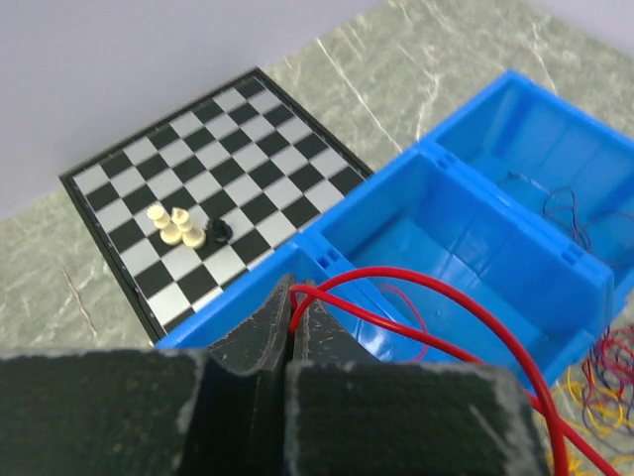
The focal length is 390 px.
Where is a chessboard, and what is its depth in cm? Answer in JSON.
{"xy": [243, 158], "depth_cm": 50.2}
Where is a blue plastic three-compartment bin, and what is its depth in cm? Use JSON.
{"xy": [454, 212], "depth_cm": 39.5}
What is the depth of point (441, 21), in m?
0.647
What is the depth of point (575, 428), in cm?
36.0
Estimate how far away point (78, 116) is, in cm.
47.9
